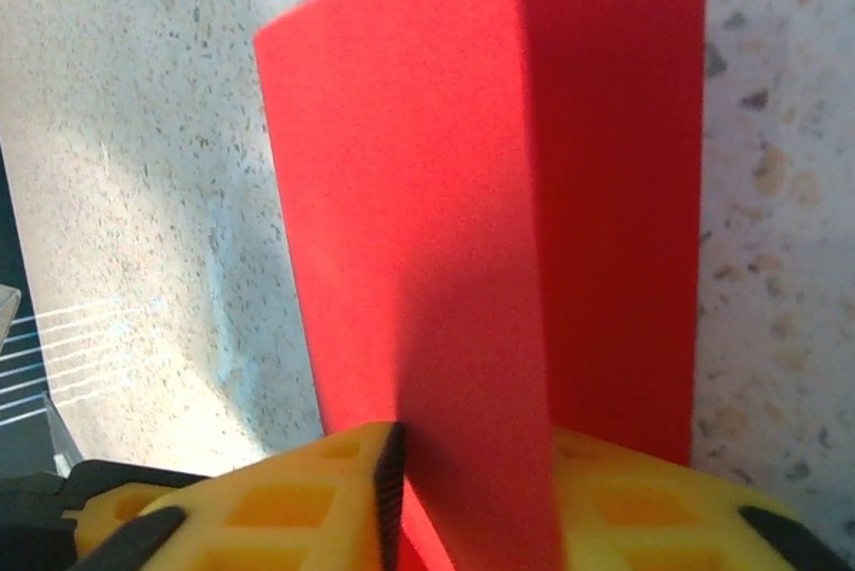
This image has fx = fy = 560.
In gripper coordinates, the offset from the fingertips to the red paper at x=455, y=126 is 0.1cm to the left, 5.7cm up and 1.0cm back.
